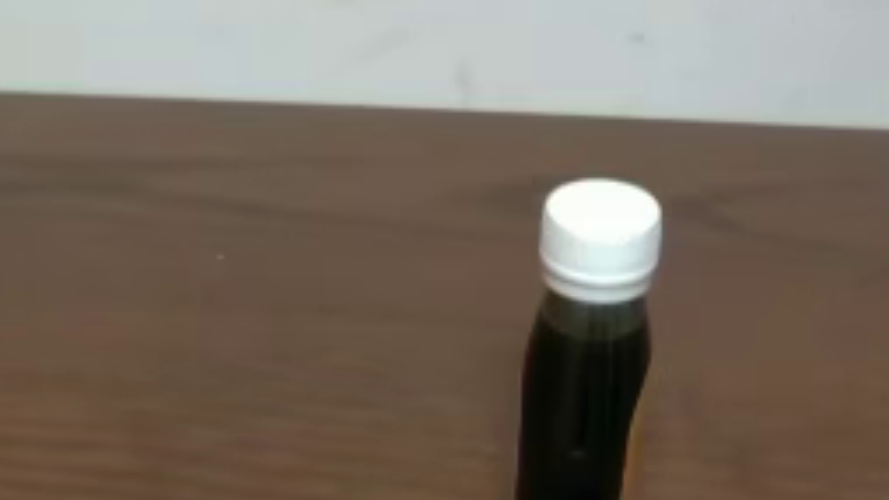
> Would the white cap at (603, 215) be too wide to fit between fingers spread 18 mm apart? Format: JSON
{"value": true}
> Should the white cap at (603, 215) be moved right or left so that it lands in the horizontal middle of the photo? Format: JSON
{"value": "left"}
